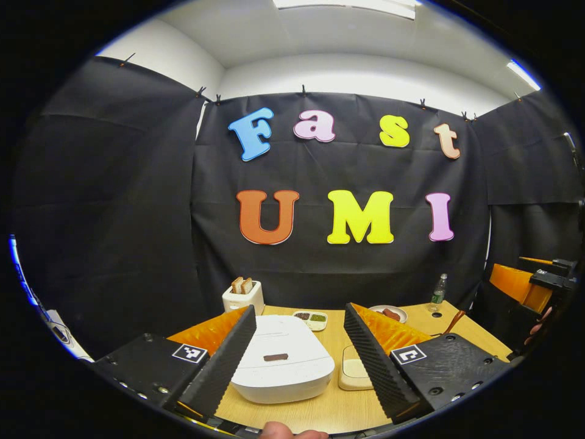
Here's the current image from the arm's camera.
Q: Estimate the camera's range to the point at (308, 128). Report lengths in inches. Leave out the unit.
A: 34.8
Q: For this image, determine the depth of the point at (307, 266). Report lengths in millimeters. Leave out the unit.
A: 887
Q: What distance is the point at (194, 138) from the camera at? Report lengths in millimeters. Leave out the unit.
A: 857
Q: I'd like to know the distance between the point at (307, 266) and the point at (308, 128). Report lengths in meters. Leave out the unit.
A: 0.770
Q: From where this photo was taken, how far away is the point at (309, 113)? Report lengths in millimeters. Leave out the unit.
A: 877
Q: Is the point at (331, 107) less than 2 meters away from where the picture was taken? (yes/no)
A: Yes
